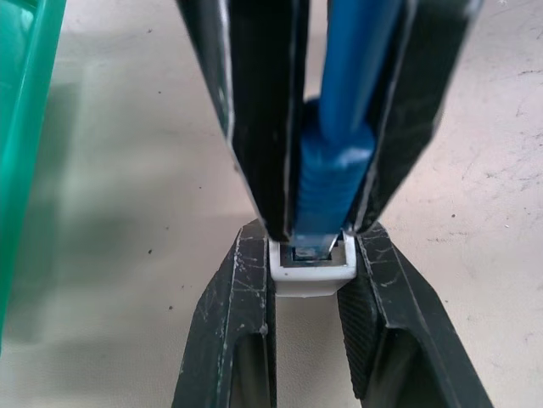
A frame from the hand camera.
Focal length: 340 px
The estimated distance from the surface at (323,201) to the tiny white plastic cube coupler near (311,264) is 2.2 centimeters.
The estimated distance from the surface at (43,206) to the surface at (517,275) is 15.2 centimeters.
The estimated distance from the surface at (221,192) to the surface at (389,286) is 6.2 centimeters.
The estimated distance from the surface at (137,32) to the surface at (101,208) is 7.8 centimeters.
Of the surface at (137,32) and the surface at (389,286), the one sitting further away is the surface at (137,32).
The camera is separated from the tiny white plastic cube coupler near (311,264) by 7.3 centimeters.
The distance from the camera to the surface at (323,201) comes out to 5.6 centimeters.
